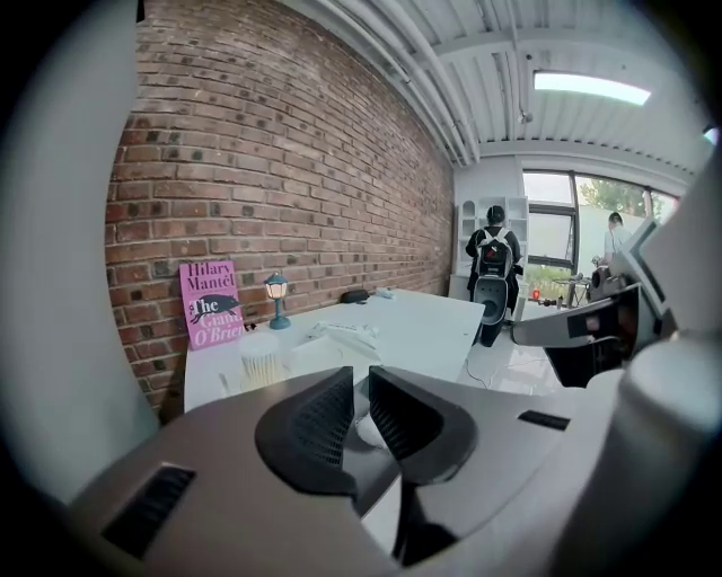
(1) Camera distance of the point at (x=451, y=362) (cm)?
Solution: 38.1
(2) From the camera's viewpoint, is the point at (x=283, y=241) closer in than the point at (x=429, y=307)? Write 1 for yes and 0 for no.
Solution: 1
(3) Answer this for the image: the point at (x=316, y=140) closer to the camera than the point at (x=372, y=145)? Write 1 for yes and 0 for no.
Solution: 1
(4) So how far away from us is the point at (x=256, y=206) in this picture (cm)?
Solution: 50.4
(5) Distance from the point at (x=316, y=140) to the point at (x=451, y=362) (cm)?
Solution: 97.3
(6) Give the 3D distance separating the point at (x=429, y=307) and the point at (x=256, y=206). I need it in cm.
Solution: 86.3
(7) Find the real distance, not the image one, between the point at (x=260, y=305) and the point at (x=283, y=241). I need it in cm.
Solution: 25.5
